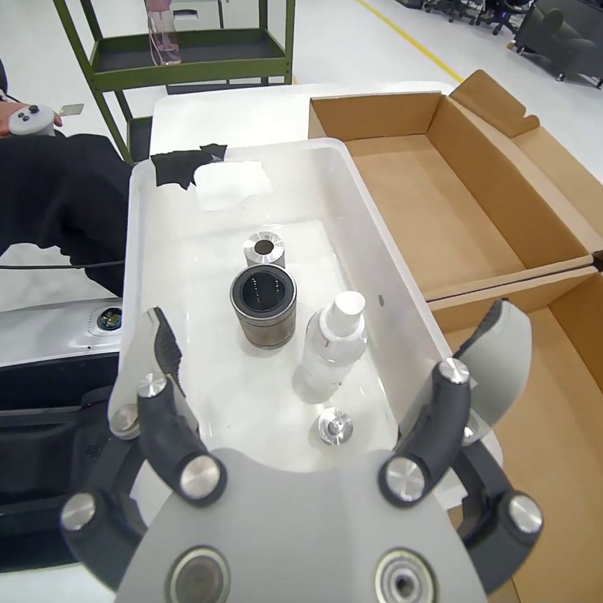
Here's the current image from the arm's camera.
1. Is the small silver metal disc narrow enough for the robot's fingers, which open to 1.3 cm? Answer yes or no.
no
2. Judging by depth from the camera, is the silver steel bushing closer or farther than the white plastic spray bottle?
farther
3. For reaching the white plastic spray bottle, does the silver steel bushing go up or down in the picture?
down
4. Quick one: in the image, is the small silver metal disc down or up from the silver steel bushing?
down
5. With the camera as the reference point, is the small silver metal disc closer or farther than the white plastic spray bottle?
farther
